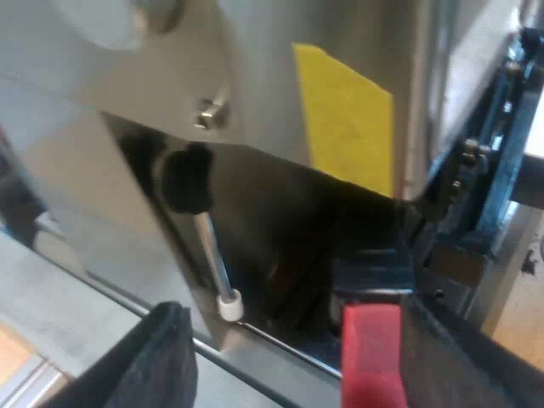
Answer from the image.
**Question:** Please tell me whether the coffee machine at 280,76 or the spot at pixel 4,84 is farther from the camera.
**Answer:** spot at pixel 4,84

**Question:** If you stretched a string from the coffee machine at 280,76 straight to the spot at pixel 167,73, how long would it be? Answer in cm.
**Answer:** 4.7

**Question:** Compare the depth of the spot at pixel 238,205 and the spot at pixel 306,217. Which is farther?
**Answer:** spot at pixel 306,217

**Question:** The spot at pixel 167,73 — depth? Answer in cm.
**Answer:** 17.1

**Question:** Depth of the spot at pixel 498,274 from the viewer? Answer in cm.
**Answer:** 32.1

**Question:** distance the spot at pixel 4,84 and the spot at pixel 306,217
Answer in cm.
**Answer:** 19.8

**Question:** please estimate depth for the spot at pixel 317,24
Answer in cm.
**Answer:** 12.6

